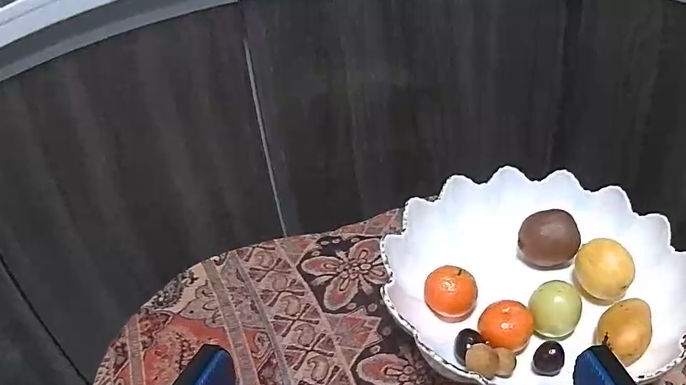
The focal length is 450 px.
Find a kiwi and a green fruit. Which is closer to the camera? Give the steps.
Kiwi: pixel (547, 239), depth ~ 41.6 cm
Green fruit: pixel (555, 308), depth ~ 34.9 cm
Comparison: 34.9 < 41.6
Answer: green fruit
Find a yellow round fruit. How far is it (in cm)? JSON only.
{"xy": [603, 268], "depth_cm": 37.3}
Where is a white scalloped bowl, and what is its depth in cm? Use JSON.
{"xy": [469, 211], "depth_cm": 46.1}
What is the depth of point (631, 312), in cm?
33.1
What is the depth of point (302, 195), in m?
0.572
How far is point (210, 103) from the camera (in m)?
0.456
